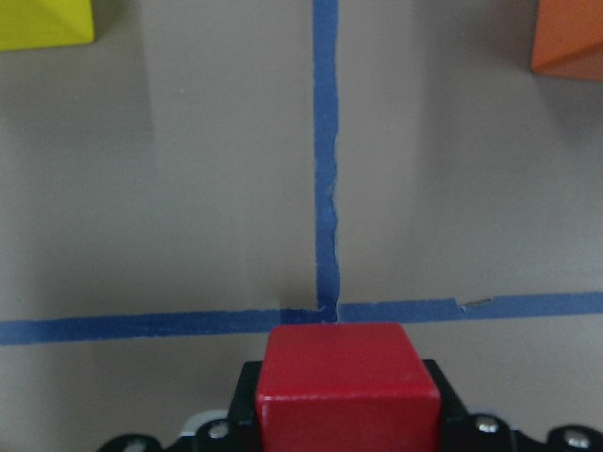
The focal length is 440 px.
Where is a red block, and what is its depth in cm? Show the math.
Position in the image: (342, 388)
Edge pixels: (258, 387), (435, 387)
Apparent size = 435 - 258 = 177 px
Physical size ≈ 4.8 cm
Distance from the camera = focal length * physical size / apparent size = 440 * 4.8 / 177 = 11.9 cm
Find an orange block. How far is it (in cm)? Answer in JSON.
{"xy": [568, 42], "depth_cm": 15.2}
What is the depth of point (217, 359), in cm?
18.2
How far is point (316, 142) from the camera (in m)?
0.174
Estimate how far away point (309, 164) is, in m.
0.175
